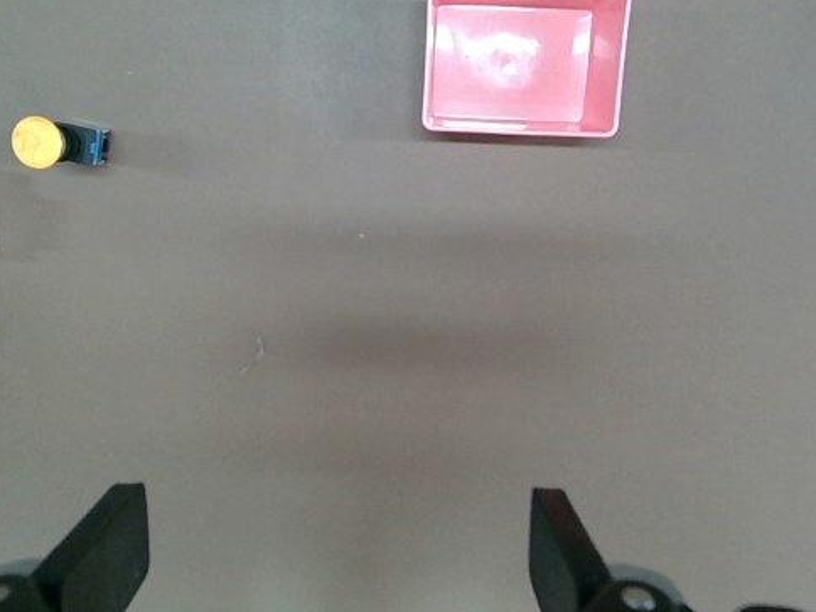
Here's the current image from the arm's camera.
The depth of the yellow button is 48.3 cm.
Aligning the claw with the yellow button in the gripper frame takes 24.8 cm left and 11.5 cm up.
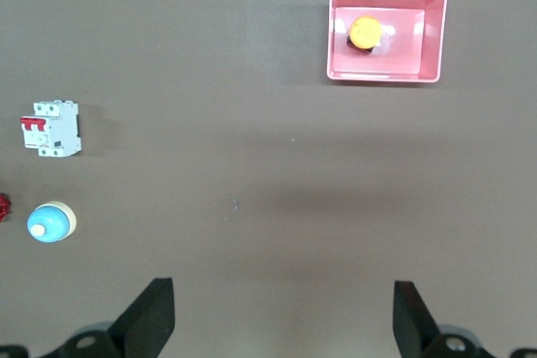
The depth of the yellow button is 45.6 cm.
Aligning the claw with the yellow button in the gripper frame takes 8.0 cm right and 17.5 cm up.
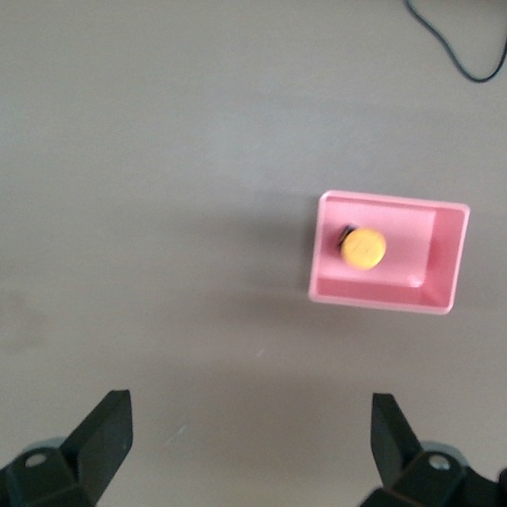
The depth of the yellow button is 39.4 cm.
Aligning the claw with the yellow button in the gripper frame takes 9.0 cm right and 4.0 cm up.
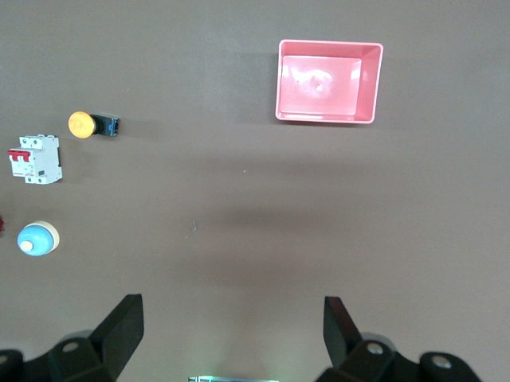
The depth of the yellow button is 45.2 cm.
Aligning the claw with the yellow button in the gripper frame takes 24.4 cm left and 12.4 cm up.
